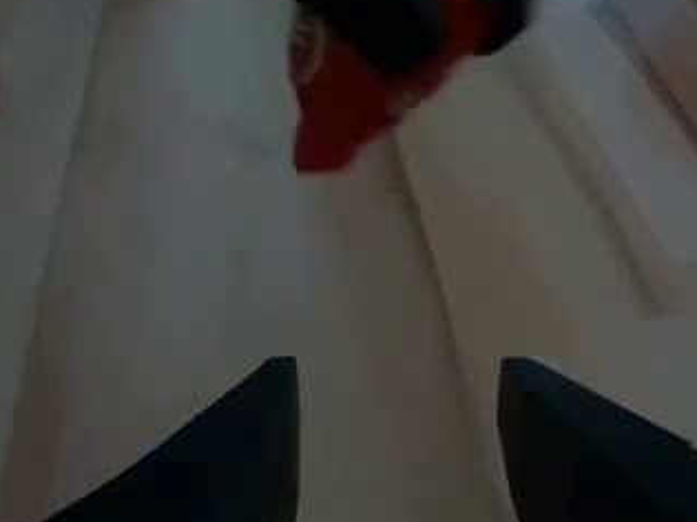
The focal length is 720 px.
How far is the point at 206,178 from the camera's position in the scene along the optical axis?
28.8 centimetres

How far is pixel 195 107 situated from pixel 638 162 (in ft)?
0.65

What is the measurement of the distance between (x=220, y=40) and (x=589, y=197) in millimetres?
196

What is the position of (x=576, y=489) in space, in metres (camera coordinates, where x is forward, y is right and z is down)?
(0.079, 0.025, 0.025)

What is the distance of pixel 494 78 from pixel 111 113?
183mm

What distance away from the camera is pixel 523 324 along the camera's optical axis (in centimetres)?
24.7

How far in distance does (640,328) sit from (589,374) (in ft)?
0.10

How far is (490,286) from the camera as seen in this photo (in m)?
0.26

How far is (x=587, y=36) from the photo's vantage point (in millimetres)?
396

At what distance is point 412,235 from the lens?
0.27 metres

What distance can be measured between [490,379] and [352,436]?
50mm

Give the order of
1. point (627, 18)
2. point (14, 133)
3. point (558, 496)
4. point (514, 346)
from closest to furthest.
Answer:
point (558, 496)
point (514, 346)
point (14, 133)
point (627, 18)

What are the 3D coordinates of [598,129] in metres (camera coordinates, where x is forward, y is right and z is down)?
(0.335, 0.116, -0.061)

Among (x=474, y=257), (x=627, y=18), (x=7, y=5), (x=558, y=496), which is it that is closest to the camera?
(x=558, y=496)

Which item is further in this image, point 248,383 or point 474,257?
point 474,257

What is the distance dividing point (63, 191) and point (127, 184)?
0.02 m

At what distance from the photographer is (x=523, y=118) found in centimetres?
33.6

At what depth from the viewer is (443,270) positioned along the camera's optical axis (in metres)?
0.26

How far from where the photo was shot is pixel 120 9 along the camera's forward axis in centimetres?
37.6

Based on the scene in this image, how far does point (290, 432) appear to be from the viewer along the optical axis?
8.9 centimetres

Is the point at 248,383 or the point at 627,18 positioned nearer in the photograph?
the point at 248,383

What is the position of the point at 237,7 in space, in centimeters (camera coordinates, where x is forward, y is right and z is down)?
(38.8, -6.0, -13.7)
